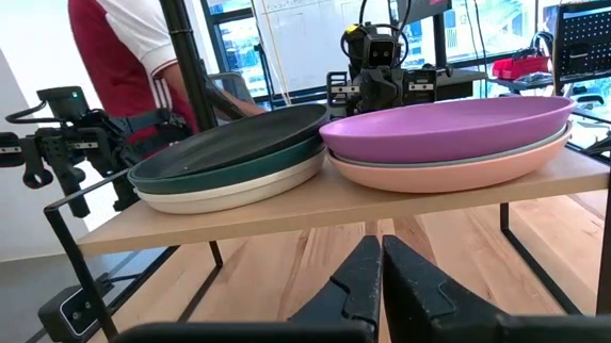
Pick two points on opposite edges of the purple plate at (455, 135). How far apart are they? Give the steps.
Real span ≈ 16.2 cm
Edge pixels: (326, 142), (566, 119)
Span in the image = √((566 - 326)² + (142 - 119)²) = 241 px
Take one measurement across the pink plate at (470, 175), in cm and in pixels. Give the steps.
Real span ≈ 14.6 cm
Edge pixels: (350, 178), (559, 152)
Span in the image = √((559 - 350)² + (178 - 152)²) = 211 px
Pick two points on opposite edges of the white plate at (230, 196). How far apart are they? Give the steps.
Real span ≈ 14.7 cm
Edge pixels: (152, 207), (319, 170)
Span in the image = √((319 - 152)² + (207 - 170)²) = 171 px
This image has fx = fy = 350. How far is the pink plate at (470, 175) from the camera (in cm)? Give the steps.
Depth = focal length · real span / span in the image = 350 · 14.6 / 211 = 24.2 cm
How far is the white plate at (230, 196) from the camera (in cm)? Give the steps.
Depth = focal length · real span / span in the image = 350 · 14.7 / 171 = 30.1 cm
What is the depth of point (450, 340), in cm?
5.3
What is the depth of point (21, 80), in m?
2.243
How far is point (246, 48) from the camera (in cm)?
351.0
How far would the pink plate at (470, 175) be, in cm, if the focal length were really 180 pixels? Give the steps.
Depth = focal length · real span / span in the image = 180 · 14.6 / 211 = 12.5 cm
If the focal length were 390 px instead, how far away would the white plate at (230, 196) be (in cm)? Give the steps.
Depth = focal length · real span / span in the image = 390 · 14.7 / 171 = 33.5 cm
